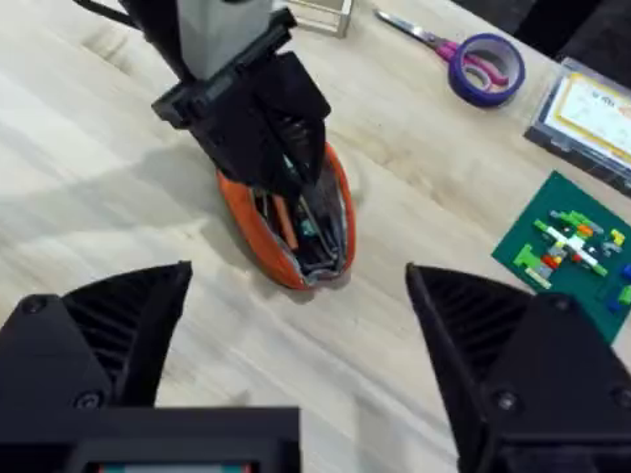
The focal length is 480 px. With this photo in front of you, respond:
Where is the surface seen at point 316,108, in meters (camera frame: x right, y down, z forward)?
(0.000, -0.095, 0.356)

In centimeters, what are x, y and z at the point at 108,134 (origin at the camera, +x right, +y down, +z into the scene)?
(-24.4, -12.0, 55.4)

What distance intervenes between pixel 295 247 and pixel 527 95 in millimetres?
420

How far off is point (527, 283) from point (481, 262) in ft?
0.188

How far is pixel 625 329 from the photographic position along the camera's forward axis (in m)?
0.570

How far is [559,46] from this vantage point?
151.6cm

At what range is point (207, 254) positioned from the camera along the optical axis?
0.521 metres

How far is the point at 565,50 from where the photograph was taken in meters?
1.924

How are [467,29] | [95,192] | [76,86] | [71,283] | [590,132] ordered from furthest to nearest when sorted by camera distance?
[467,29], [590,132], [76,86], [95,192], [71,283]

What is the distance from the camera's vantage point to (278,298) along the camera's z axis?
20.32 inches

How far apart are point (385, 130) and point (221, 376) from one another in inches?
14.16

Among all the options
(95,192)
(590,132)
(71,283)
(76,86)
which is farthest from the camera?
(590,132)

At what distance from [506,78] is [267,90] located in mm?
468

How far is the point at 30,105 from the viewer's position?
1.808 feet

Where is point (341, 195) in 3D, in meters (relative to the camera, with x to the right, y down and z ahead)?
(0.025, -0.041, 0.477)

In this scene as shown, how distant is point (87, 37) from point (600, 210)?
27.14 inches

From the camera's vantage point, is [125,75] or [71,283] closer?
[71,283]

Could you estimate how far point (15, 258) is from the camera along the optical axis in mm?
485

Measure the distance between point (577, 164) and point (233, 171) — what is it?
19.95 inches

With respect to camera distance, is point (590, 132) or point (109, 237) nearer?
point (109, 237)

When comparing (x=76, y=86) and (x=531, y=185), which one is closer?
(x=76, y=86)

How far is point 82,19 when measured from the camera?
60.9 centimetres

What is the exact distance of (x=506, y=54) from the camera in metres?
0.664
